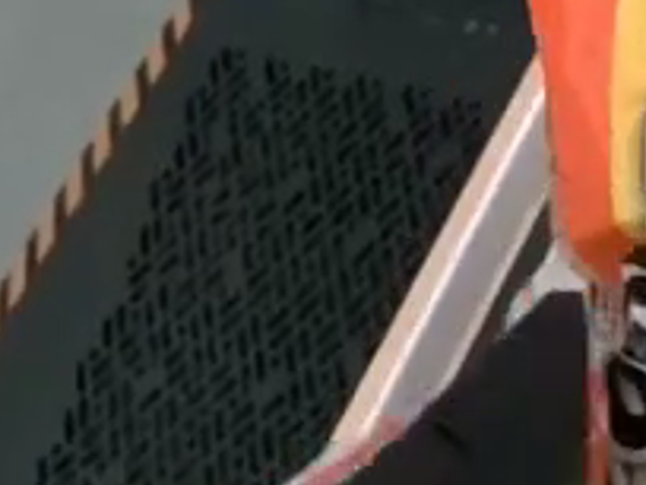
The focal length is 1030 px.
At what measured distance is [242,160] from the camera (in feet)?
1.98

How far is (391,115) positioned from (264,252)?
4.00 inches

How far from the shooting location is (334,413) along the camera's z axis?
53.7cm

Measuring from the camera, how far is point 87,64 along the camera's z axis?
141.6 cm

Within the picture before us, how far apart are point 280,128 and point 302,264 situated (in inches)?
3.27

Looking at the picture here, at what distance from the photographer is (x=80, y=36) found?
1.43m

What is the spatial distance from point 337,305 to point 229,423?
0.08 metres

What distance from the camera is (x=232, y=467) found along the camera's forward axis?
556mm

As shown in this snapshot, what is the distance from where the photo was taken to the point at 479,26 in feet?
1.82

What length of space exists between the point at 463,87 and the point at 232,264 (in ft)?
0.52

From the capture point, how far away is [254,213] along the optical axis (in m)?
0.59

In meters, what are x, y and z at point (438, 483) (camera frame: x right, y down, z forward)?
(0.008, 0.015, 0.066)

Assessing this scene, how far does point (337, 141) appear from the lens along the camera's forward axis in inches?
22.77

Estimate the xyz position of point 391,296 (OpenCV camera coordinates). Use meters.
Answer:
(0.037, 0.027, 0.539)

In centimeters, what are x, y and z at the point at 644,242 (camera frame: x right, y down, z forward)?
(3.3, 0.0, 10.1)

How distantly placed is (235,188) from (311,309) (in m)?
0.09

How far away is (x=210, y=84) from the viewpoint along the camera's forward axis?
2.058 feet
